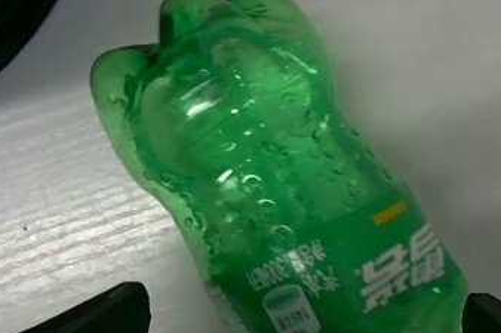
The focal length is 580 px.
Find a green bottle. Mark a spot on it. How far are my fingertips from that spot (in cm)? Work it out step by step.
Where the fingertips would meet: pixel (302, 304), depth ≈ 14.9 cm
Green bottle: pixel (334, 284), depth ≈ 13.6 cm
Ahead = object depth - fingertip depth = 13.6 - 14.9 = -1.3 cm
Right of the fingertips ≈ 0.8 cm
Down from the fingertips ≈ -0.6 cm
Distance = √(ahead² + right² + down²) = √((-1.3)² + 0.8² + (-0.6)²) = 1.6 cm
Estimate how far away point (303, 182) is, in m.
0.140
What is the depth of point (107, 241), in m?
0.187
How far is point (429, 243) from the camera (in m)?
0.153
